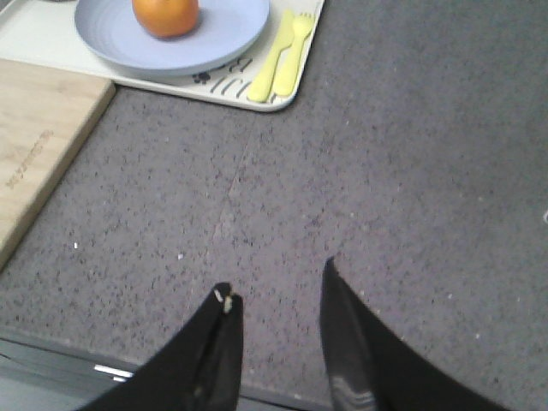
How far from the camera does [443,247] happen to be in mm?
359

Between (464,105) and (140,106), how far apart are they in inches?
13.49

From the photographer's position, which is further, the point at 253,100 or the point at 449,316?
the point at 253,100

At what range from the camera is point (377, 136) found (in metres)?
0.427

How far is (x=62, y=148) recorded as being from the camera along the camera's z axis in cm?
40.4

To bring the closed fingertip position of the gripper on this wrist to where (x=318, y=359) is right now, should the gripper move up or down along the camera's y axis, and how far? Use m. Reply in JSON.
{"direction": "down", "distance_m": 0.087}

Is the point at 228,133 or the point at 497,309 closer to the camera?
the point at 497,309

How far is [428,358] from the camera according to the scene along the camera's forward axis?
0.310m

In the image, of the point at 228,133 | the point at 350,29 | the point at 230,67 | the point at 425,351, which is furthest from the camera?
the point at 350,29

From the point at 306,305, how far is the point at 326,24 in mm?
359

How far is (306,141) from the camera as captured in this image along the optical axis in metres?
0.420

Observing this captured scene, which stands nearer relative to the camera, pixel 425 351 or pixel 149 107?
pixel 425 351

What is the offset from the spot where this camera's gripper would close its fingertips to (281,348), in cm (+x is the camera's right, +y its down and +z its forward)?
(0.4, 8.1, 19.5)

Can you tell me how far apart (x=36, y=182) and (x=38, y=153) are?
34 mm

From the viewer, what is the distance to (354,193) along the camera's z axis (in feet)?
1.271

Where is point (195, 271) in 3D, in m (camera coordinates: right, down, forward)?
(-0.062, 0.062, 0.345)

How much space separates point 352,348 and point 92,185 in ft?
1.202

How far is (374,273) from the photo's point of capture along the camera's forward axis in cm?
34.5

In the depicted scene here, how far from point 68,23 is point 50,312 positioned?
36.9 centimetres

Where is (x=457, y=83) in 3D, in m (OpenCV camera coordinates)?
(0.206, -0.124, 0.471)

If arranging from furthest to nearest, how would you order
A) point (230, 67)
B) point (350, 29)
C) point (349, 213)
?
1. point (350, 29)
2. point (230, 67)
3. point (349, 213)

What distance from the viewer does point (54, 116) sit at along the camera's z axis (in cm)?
42.6

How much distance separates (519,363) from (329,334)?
280 mm

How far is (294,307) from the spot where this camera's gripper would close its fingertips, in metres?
0.220

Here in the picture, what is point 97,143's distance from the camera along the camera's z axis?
421 millimetres

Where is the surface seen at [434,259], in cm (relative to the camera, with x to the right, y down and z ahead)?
(13.6, 5.4, 35.3)

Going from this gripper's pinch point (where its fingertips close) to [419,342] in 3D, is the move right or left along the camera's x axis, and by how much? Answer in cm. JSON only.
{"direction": "right", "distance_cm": 10.7}
